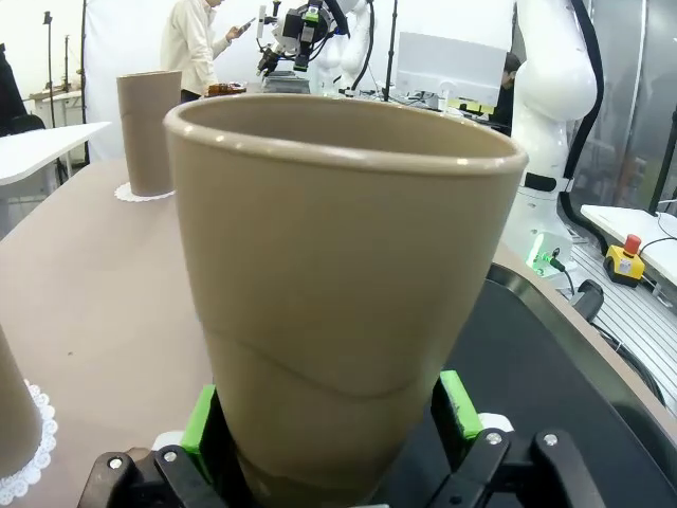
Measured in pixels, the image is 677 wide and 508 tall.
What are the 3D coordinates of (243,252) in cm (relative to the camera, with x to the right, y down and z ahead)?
(-1.5, -0.1, 6.2)

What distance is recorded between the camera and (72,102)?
8.189ft

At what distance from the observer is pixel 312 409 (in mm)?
78

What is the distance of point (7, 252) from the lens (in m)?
0.30

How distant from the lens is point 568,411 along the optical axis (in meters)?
0.20

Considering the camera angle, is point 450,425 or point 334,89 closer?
point 450,425

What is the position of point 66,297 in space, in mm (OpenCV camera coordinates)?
(-219, 32, 258)

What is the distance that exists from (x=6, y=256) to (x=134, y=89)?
0.23 m

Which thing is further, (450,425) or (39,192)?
(39,192)

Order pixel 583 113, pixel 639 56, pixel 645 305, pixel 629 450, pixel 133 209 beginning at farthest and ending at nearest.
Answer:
pixel 639 56 > pixel 645 305 > pixel 583 113 > pixel 133 209 > pixel 629 450

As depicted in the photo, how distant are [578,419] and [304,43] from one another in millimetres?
702

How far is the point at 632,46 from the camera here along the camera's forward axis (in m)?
1.94

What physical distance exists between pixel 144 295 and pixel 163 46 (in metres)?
2.06

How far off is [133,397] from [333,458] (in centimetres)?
15.6

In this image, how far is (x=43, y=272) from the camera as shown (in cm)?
28.3

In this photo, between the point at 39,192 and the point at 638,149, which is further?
the point at 638,149

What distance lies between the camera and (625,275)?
654 millimetres

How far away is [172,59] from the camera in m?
1.77

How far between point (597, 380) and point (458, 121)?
23.0 centimetres

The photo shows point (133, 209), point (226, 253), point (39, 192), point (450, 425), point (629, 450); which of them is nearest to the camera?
point (226, 253)

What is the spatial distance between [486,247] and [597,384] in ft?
0.78

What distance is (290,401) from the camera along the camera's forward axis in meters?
0.08

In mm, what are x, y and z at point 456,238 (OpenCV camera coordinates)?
(20, -3, 61)
